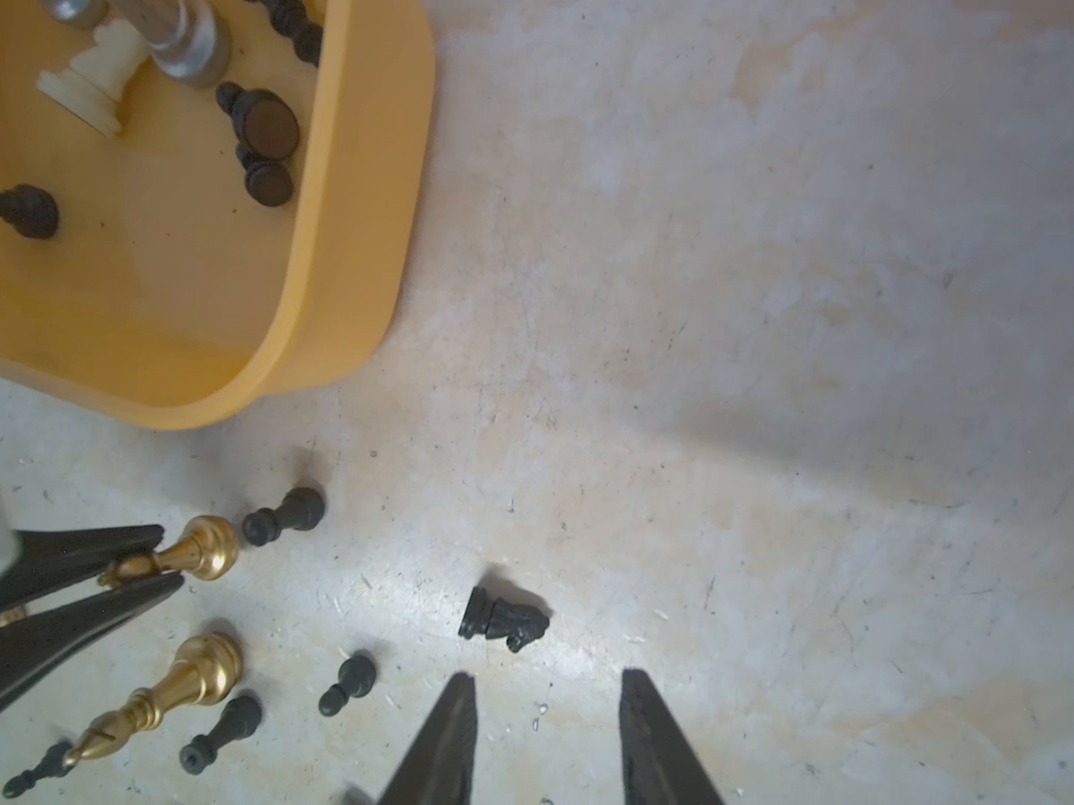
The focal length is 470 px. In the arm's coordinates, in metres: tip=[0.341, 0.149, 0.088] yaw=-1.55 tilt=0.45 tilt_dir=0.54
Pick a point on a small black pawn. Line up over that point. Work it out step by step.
Small black pawn: pixel (357, 673)
Where the gripper would land: (602, 543)
Error right in the image ~ -0.098 m
Error up in the image ~ -0.056 m
Image right, in the arm's axes = (cos(yaw), sin(yaw)) = (cos(-1.55), sin(-1.55)) = (0.021, -1.000)
Image up, in the arm's axes = (-sin(yaw), cos(yaw)) = (1.000, 0.021)
Move = error right * image right + error up * image up = -0.098 * (0.021, -1.000) + (-0.056) * (1.000, 0.021) = (-0.058, 0.097) m
New position = tip + move = (0.341, 0.149) + (-0.058, 0.097) = (0.283, 0.246) m
Length of the move = sqrt((-0.058)**2 + 0.097**2) = 0.113 m
Lined up already (within 0.02 m)? 0.113 >= 0.02, so no
